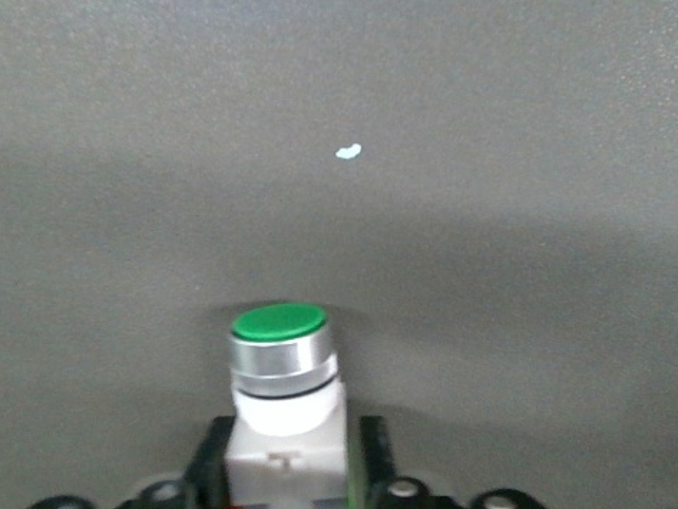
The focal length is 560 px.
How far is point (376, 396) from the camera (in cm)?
16.9
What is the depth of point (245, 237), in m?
0.157
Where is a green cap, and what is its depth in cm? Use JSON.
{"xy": [291, 320], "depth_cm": 14.5}
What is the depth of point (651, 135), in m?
0.148
